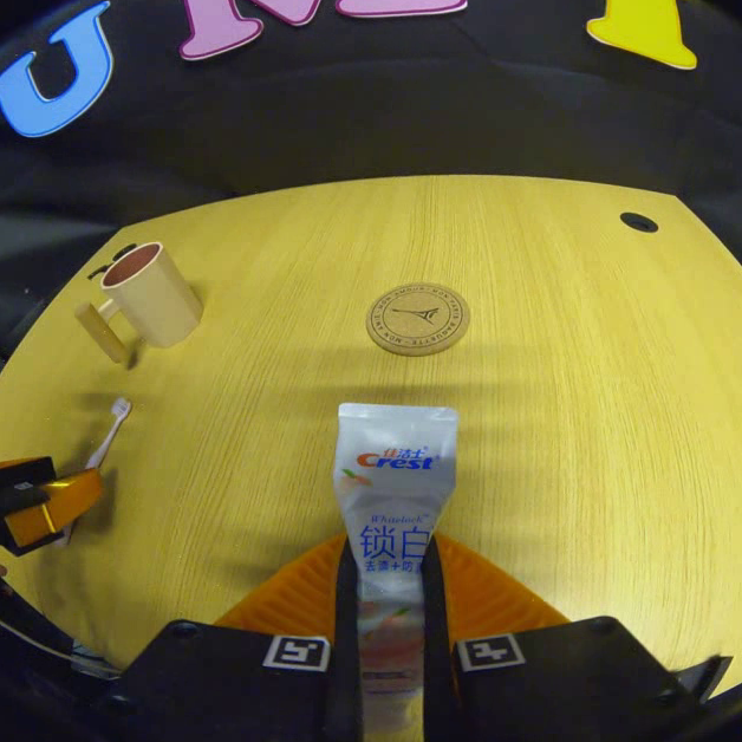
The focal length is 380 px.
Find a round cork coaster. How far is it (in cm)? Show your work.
Position in the image: (417, 316)
Endpoints: (368, 319), (468, 319)
Size in the image = 468 − 368 = 100 px
Physical size ≈ 9.1 cm
Distance from the camera = focal length × physical size / size in the image = 380 × 9.1 / 100 = 34.6 cm
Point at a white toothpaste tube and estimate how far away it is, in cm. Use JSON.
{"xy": [397, 440], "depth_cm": 13.3}
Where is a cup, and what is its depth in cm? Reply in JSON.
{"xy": [144, 290], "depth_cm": 31.0}
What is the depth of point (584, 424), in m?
0.246
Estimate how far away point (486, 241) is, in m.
0.395
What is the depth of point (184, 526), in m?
0.246
